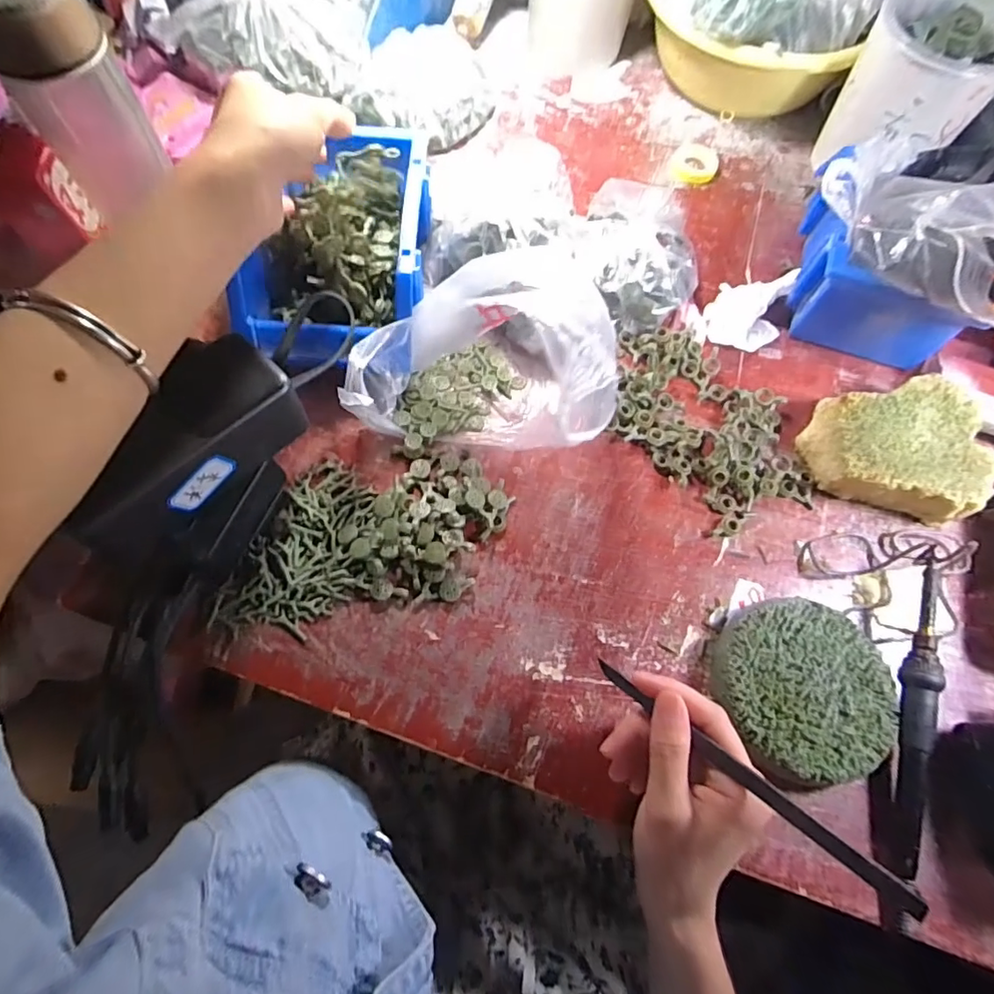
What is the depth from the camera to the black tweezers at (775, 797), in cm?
26.2
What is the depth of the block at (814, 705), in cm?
33.6
